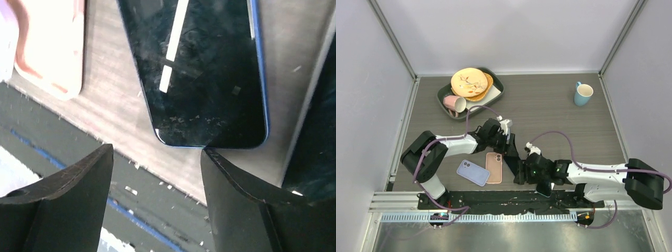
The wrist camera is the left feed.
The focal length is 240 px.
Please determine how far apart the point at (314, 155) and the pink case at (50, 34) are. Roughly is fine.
193mm
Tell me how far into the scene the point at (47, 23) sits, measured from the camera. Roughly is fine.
176mm
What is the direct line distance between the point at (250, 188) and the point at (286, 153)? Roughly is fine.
55mm
